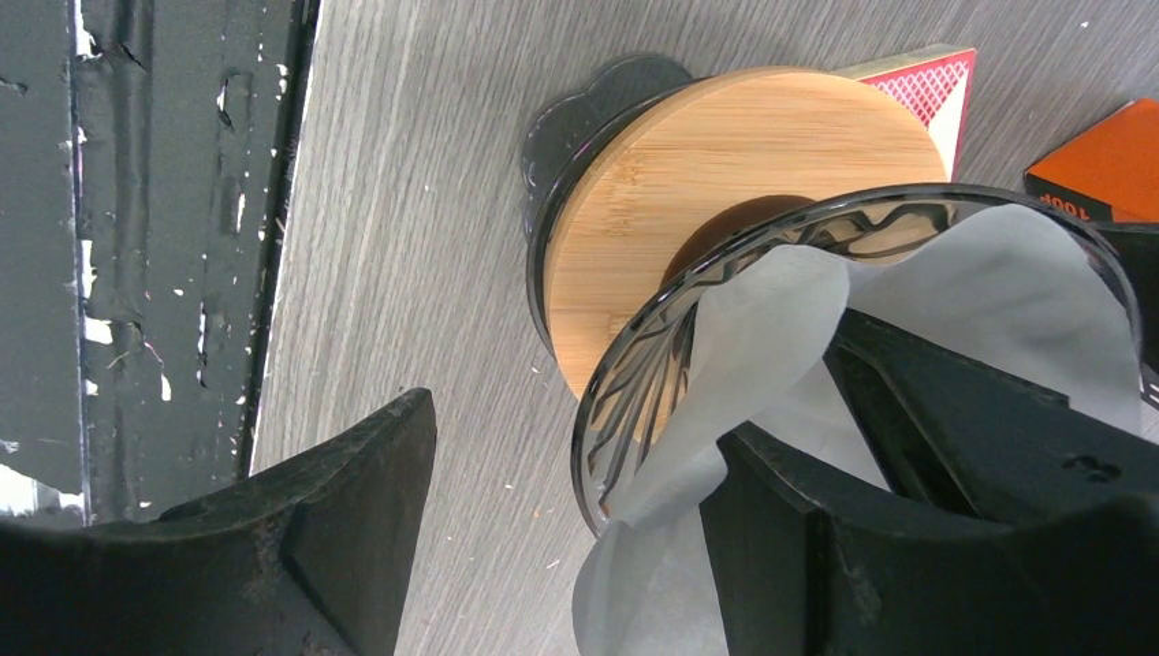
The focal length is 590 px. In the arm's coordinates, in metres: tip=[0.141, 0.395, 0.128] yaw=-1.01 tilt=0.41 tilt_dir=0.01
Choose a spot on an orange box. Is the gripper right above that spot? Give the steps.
Orange box: at (1096, 178)
Going straight down, the gripper lands at: (501, 242)
Gap right in the picture ~ 0.253 m
Gap up in the picture ~ 0.023 m
Picture right, in the arm's axes = (cos(yaw), sin(yaw)) = (cos(-1.01), sin(-1.01)) = (0.532, -0.847)
Picture up, in the arm's axes = (-sin(yaw), cos(yaw)) = (0.847, 0.532)
Move = gap right * picture right + gap up * picture up = 0.253 * (0.532, -0.847) + 0.023 * (0.847, 0.532) = (0.154, -0.202) m
Goal = tip + move = (0.141, 0.395) + (0.154, -0.202) = (0.295, 0.193) m
Distance to move = sqrt(0.154**2 + (-0.202)**2) = 0.254 m
Lined up (within 0.02 m)? 0.254 >= 0.02, so no
